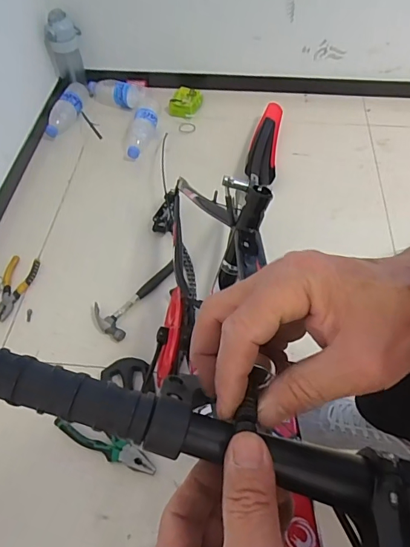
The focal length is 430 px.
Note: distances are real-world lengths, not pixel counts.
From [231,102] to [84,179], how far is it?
490mm

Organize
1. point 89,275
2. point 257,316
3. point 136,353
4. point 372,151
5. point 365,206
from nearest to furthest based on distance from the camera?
1. point 257,316
2. point 136,353
3. point 89,275
4. point 365,206
5. point 372,151

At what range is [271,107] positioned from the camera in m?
1.16

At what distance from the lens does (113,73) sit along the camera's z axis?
1230 millimetres

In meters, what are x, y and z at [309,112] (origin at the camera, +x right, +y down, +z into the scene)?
(0.296, -0.453, 1.223)

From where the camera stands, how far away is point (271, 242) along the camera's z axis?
3.157ft

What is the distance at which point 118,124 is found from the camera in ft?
3.88

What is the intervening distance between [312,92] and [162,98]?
43.9cm

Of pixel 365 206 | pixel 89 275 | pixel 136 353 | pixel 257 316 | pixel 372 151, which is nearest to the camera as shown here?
pixel 257 316

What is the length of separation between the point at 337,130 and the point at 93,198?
2.237 ft

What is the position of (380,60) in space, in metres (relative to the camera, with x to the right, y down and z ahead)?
(0.475, -0.576, 1.174)

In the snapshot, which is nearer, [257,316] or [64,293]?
[257,316]

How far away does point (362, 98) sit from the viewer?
49.35 inches

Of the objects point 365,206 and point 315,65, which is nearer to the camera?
point 365,206

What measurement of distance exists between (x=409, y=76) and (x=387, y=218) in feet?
1.63

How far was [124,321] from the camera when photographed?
2.808ft

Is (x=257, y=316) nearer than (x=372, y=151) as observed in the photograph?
Yes

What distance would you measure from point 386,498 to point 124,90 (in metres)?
1.19

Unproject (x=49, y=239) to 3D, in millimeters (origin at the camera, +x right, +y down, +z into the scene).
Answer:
(-348, -76, 969)

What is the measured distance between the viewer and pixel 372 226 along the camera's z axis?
99.0cm

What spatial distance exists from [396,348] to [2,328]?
80.2 centimetres

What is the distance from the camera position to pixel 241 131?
3.959 feet

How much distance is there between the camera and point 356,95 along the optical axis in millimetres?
1262
